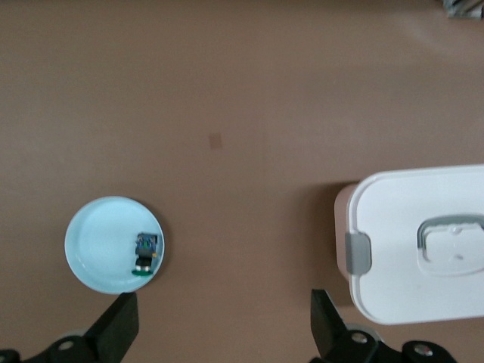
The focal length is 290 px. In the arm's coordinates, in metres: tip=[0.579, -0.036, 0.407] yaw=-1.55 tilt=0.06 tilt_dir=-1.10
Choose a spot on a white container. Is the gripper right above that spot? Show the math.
White container: at (411, 247)
Where the gripper would land: (228, 203)
Offset right in the image ≈ 0.283 m
Offset up in the image ≈ -0.060 m
Image right, in the arm's axes = (cos(yaw), sin(yaw)) = (cos(-1.55), sin(-1.55)) = (0.021, -1.000)
Image up, in the arm's axes = (-sin(yaw), cos(yaw)) = (1.000, 0.021)
Move = offset right × image right + offset up × image up = 0.283 × (0.021, -1.000) + (-0.060) × (1.000, 0.021) = (-0.054, -0.284) m
Target = tip + move = (0.579, -0.036) + (-0.054, -0.284) = (0.525, -0.320) m
Length of the move = √((-0.054)² + (-0.284)²) = 0.289 m
Lined up (within 0.02 m)? 0.289 ≥ 0.02, so no
